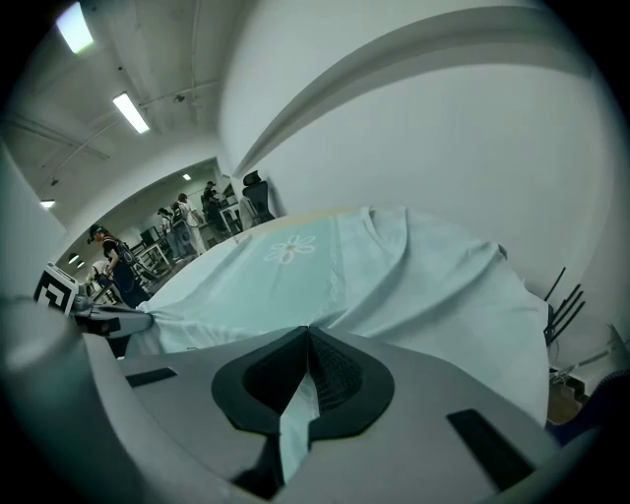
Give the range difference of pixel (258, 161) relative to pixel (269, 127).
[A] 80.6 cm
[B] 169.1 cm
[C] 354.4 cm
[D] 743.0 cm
A

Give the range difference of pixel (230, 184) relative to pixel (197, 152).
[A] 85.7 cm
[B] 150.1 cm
B

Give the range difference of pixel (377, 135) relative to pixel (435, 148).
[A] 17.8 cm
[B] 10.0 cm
A

